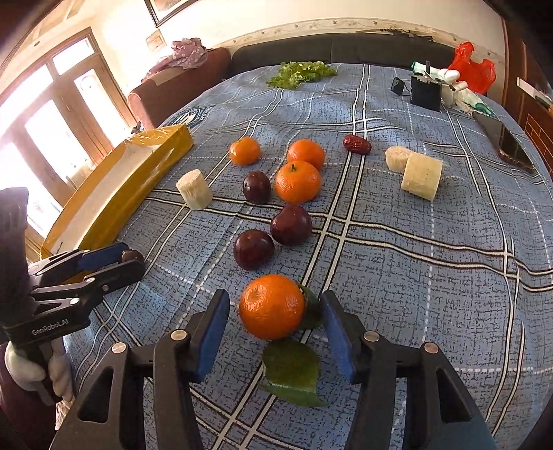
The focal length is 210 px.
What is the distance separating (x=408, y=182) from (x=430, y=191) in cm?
2.0

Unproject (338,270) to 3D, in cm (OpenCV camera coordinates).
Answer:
(4.3, 2.1, 13.5)

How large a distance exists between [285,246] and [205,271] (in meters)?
0.064

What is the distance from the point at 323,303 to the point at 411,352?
2.06 inches

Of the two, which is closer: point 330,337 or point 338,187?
point 330,337

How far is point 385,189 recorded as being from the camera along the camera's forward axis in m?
0.163

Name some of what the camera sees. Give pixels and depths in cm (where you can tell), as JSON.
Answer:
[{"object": "black box", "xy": [426, 92], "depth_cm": 20.5}, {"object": "red date", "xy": [357, 144], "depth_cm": 18.8}, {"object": "dark phone-like slab", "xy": [508, 142]}, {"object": "red bag", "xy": [472, 71]}, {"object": "orange", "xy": [272, 306], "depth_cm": 9.9}]

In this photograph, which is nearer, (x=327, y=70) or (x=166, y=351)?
(x=166, y=351)

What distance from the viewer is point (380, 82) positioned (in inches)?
12.68

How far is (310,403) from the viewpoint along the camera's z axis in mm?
86

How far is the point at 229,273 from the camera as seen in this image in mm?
153

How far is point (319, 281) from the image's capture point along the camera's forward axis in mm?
134

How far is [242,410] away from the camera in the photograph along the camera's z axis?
0.093 meters

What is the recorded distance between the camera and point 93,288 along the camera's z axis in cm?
10.5

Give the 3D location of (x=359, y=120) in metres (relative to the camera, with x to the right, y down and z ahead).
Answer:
(0.106, -0.146, 0.216)

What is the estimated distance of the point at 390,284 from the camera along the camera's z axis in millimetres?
118

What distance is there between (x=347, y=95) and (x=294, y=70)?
0.231 meters

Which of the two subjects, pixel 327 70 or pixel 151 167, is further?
pixel 327 70
